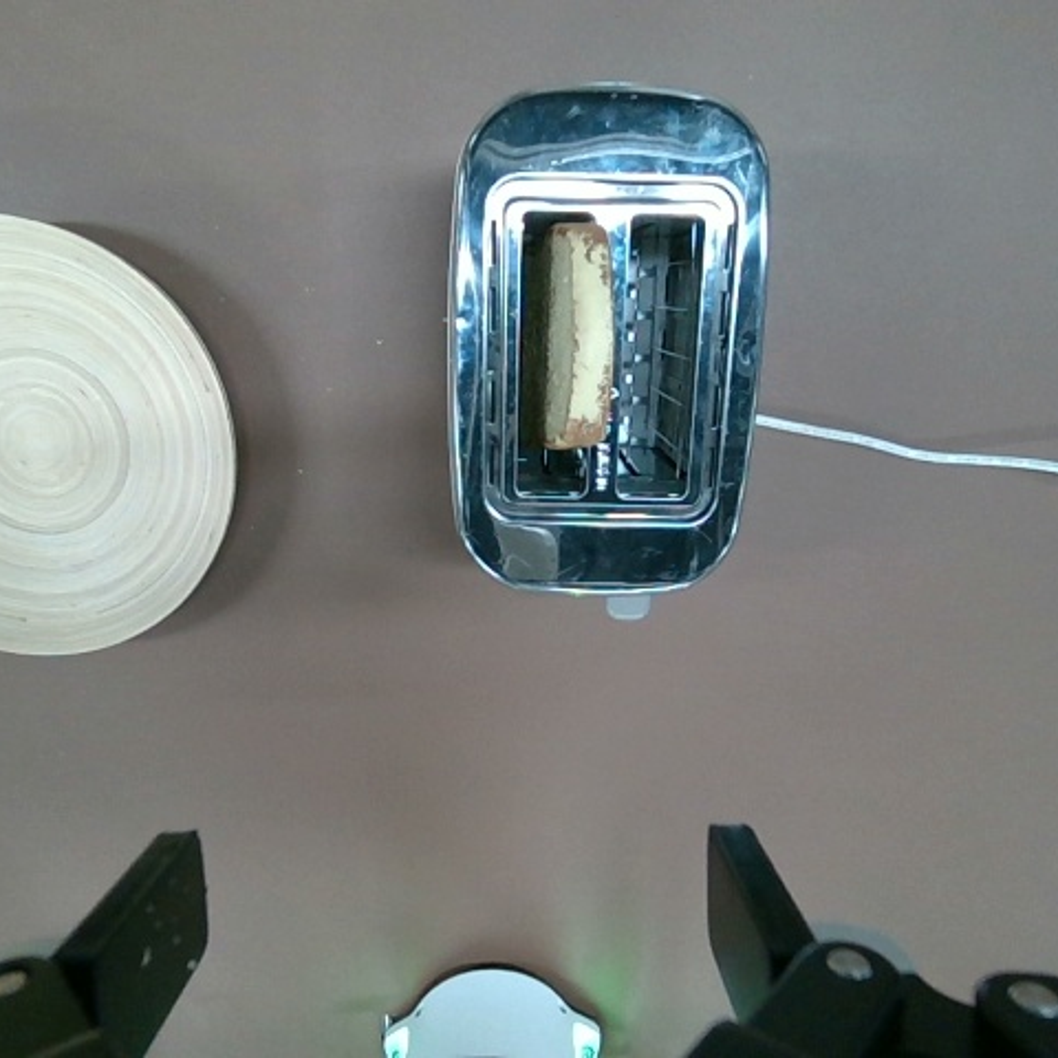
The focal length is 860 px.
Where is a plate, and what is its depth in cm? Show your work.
Position in the image: (14, 433)
Endpoints: (20, 219), (20, 653)
Apparent size = 653 − 219 = 434 px
Physical size ≈ 30.0 cm
Depth = focal length × physical size ÷ apparent size = 860 × 30.0 ÷ 434 = 59.4 cm
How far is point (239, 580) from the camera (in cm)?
64.2
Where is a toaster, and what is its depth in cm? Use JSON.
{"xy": [611, 344], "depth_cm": 37.4}
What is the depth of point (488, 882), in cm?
71.0
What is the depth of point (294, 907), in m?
0.717
